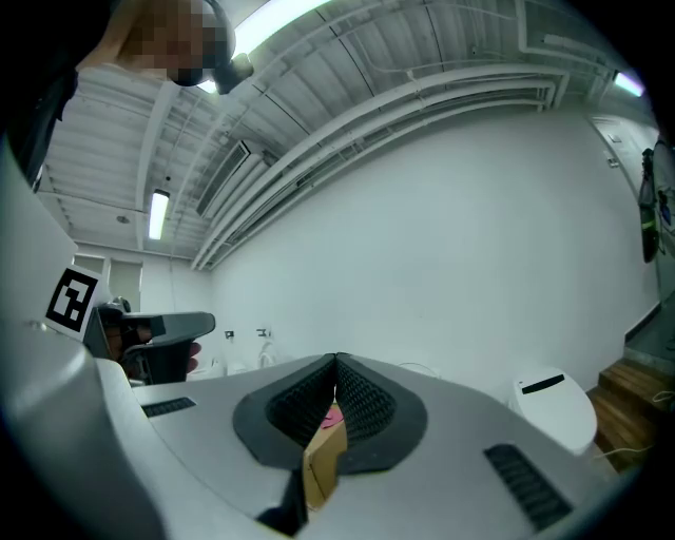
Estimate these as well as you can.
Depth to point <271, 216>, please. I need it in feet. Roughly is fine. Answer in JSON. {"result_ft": 7}
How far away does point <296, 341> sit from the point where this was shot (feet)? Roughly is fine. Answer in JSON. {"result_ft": 5}
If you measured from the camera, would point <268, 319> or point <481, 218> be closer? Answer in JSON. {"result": "point <481, 218>"}
